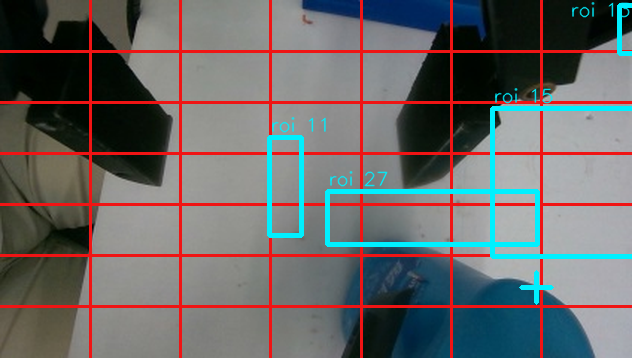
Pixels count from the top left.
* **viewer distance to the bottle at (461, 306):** 0.117 m
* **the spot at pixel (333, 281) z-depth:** 0.261 m
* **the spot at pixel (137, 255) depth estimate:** 0.257 m
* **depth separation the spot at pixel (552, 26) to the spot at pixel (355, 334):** 0.094 m
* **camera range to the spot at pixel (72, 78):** 0.067 m
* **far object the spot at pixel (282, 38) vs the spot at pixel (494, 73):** the spot at pixel (282, 38)
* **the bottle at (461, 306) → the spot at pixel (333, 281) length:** 0.154 m
